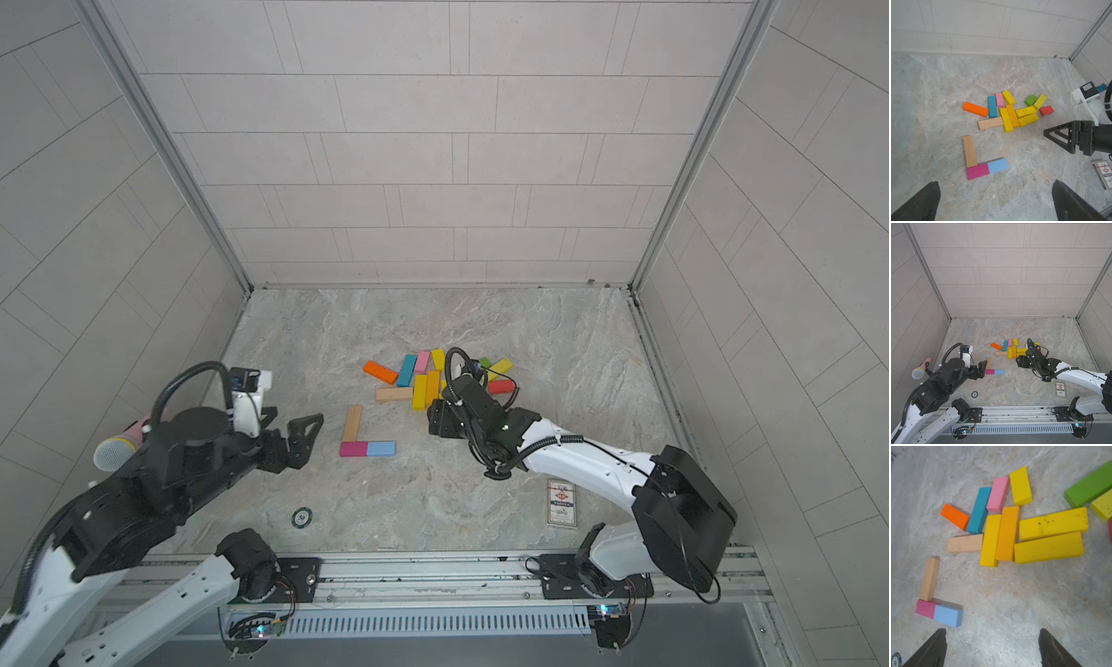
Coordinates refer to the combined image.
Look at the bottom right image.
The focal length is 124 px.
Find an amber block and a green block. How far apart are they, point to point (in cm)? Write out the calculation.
Amber block: at (1008, 532), depth ≈ 21.3 cm
Green block: at (1095, 483), depth ≈ 16.9 cm
Gap across the image ≈ 12.5 cm
Depth gap = 21.3 - 16.9 = 4.4 cm
Total distance = √(gap across the image² + depth gap²) = √(12.5² + 4.4²) = 13.3 cm
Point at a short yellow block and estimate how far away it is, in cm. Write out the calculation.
Location: (1021, 485)
Edge pixels: (1017, 469), (1024, 504)
Size in the image = √((1024 - 1017)² + (504 - 469)²) = 36 px
True size ≈ 6.4 cm
Distance from the camera = focal length · true size / size in the image = 124 · 6.4 / 36 = 22.0 cm
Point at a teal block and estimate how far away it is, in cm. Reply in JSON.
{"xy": [979, 510], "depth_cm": 25.3}
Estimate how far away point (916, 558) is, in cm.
34.4
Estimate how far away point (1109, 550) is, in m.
0.160
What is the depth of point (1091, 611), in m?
0.157
